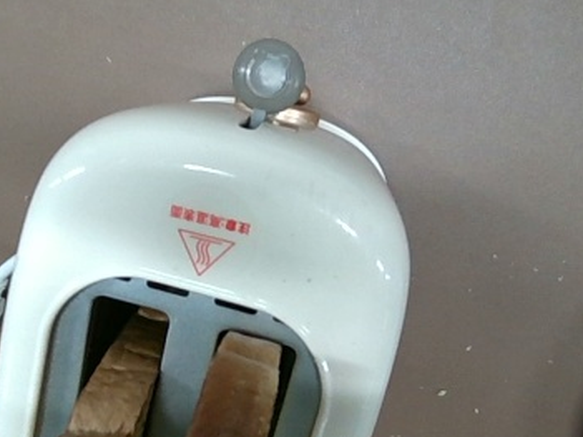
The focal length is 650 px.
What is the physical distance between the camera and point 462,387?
36.5cm

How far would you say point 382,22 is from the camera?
0.333 metres

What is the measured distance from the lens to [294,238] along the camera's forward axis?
18.9 centimetres

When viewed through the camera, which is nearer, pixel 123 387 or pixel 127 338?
pixel 123 387

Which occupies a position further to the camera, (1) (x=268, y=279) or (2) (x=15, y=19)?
(2) (x=15, y=19)

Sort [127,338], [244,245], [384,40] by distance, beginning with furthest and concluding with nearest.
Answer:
[384,40] > [127,338] > [244,245]

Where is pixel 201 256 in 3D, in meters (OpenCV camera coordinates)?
(-0.027, 0.012, 0.191)

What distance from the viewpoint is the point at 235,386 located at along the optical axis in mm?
181

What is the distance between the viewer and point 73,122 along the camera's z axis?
348 mm

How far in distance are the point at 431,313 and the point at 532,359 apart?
0.205 feet

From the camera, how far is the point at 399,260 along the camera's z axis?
0.653ft

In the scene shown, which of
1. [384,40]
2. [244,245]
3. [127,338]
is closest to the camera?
[244,245]

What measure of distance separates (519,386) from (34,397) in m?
0.268

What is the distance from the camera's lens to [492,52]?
0.333 m

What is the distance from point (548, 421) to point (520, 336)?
0.055 metres

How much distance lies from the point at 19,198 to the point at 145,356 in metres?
0.193

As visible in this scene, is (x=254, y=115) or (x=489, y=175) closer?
(x=254, y=115)

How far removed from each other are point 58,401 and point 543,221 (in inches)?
10.19

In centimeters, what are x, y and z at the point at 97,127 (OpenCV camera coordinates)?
(-5.9, -2.8, 19.6)

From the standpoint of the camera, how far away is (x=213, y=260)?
0.628ft

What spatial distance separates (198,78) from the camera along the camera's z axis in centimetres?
34.1

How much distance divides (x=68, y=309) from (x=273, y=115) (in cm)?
9.3

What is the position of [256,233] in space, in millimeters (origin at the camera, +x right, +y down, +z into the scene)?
(-10, 5, 189)
